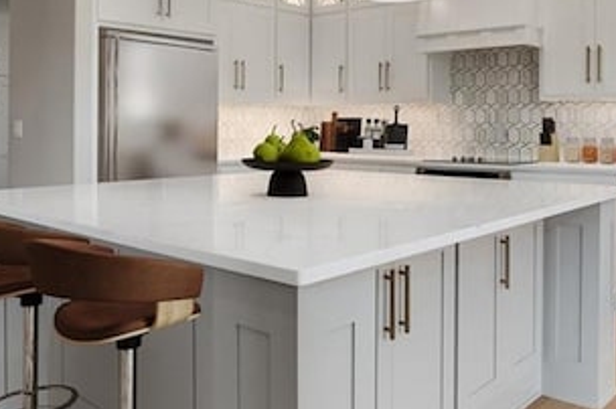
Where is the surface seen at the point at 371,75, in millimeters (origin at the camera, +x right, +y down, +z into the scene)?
(525, -1064, 5473)

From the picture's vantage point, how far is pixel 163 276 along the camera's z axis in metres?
1.41

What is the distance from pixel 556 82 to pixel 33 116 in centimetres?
345

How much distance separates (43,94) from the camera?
4205mm

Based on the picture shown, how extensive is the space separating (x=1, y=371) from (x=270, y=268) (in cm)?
166

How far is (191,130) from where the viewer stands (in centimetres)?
448

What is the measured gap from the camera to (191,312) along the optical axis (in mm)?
1587

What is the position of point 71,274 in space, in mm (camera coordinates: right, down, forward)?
(-480, 138, 1406)

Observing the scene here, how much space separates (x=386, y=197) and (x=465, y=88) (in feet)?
10.6

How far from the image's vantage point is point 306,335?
1.37m

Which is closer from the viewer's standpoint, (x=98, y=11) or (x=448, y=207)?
(x=448, y=207)

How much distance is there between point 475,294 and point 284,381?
1.14 meters

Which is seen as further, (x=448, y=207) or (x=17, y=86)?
(x=17, y=86)

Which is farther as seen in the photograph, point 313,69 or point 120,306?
point 313,69

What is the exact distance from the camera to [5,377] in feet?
8.17

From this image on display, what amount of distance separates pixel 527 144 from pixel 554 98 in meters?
0.54

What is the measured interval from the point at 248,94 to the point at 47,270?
4003 millimetres

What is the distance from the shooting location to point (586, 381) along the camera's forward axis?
2.78 meters

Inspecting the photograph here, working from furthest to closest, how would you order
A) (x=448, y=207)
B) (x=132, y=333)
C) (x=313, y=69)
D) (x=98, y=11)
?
(x=313, y=69), (x=98, y=11), (x=448, y=207), (x=132, y=333)

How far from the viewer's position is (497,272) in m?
2.48

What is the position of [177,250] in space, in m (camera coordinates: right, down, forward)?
(-0.27, 0.09, 1.44)

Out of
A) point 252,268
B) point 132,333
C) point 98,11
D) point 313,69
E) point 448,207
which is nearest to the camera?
point 252,268

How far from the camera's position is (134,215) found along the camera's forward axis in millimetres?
1884
